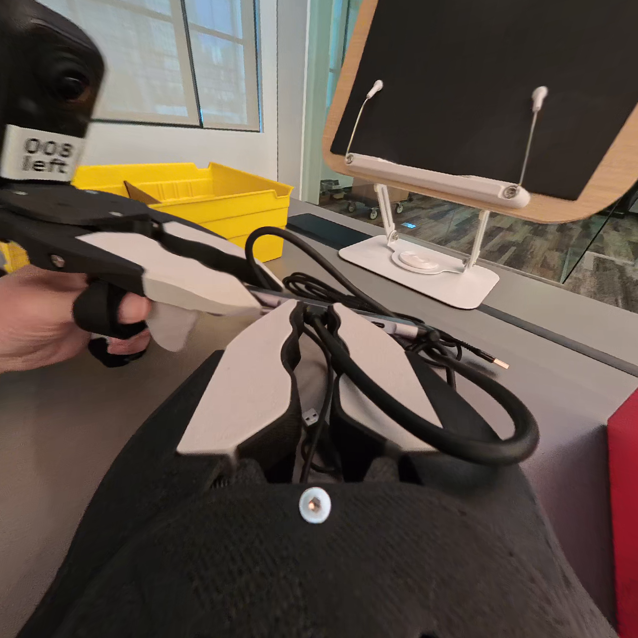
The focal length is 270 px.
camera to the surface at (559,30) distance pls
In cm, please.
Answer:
The camera is 23.5cm from the surface at (559,30).
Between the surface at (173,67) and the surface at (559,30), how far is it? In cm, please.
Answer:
Close to 315.5cm.
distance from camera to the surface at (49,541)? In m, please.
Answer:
About 0.133m from the camera.
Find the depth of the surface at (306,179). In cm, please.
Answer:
Around 350.7cm.
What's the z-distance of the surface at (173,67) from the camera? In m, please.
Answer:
It's roughly 2.293m from the lens.
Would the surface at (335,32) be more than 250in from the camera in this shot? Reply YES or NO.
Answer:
NO
